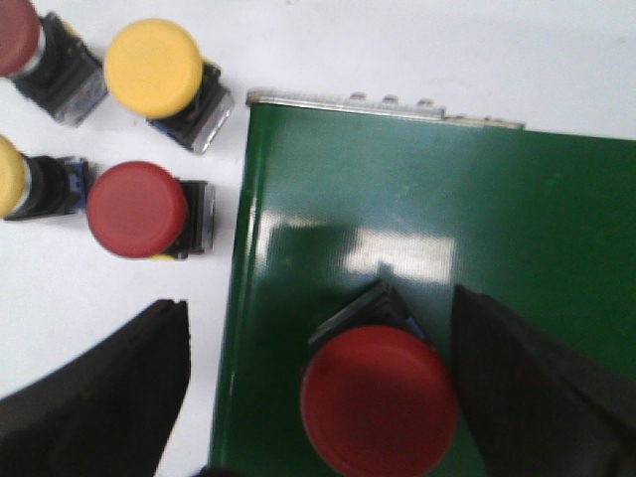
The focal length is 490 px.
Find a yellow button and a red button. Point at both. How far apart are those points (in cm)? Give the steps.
Yellow button: pixel (153, 64), depth ≈ 19.6 cm
Red button: pixel (379, 404), depth ≈ 11.7 cm
Difference across the image ≈ 13.2 cm
Depth difference = 19.6 − 11.7 = 7.9 cm
Distance = √(difference across the image² + depth difference²) = √(13.2² + 7.9²) = 15.4 cm
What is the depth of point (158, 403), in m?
0.10
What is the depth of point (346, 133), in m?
0.20
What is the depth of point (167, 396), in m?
0.10
